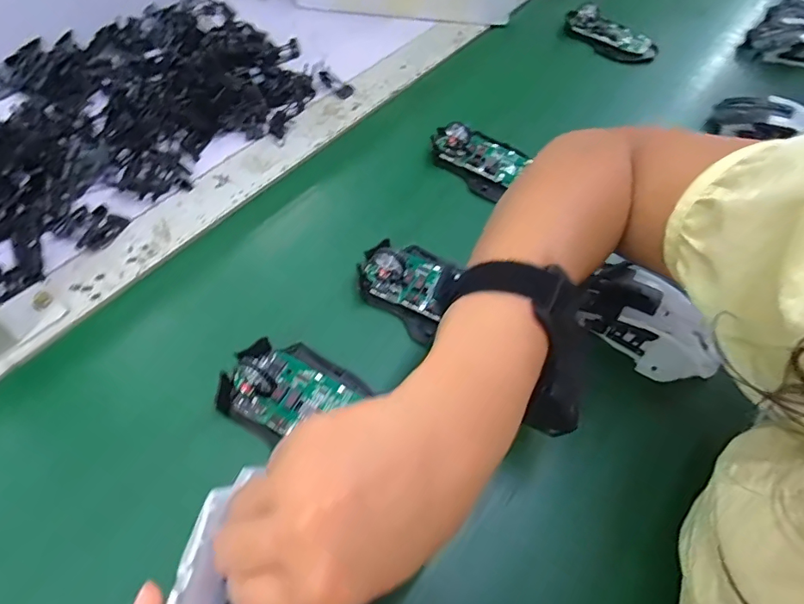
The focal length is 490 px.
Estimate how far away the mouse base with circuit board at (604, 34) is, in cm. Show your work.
Edges: (569, 11), (653, 61)
True size ≈ 11.9 cm
Apparent size = √((653 − 569)² + (61 − 11)²) = 98 px
Depth = focal length × true size / apparent size = 490 × 11.9 / 98 = 59.5 cm
